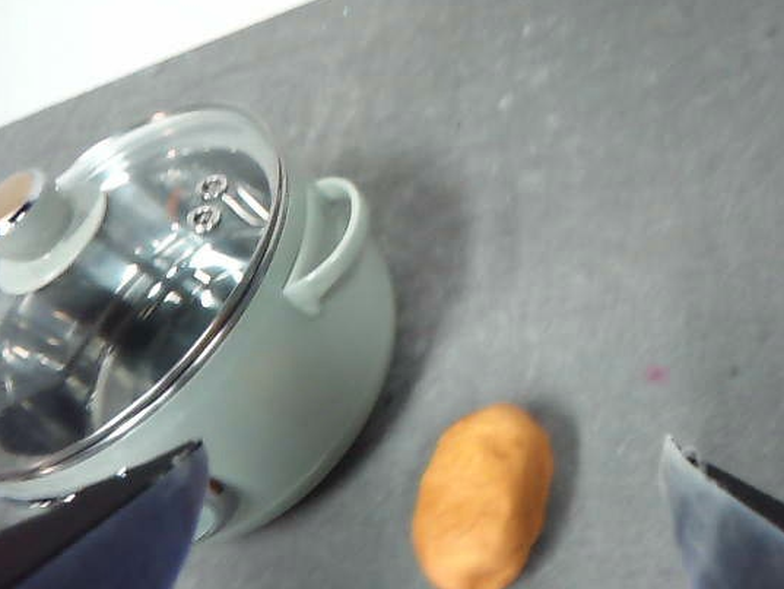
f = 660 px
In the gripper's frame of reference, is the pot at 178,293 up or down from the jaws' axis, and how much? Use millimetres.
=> down by 65 millimetres
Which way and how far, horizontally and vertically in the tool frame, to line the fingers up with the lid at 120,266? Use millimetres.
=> left by 219 millimetres / down by 48 millimetres
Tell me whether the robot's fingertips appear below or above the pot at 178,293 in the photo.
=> below
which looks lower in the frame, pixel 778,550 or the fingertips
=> pixel 778,550
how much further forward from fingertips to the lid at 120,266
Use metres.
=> 0.315 metres
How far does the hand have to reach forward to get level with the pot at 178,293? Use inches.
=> 12.2 inches
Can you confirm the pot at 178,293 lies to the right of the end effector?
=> no
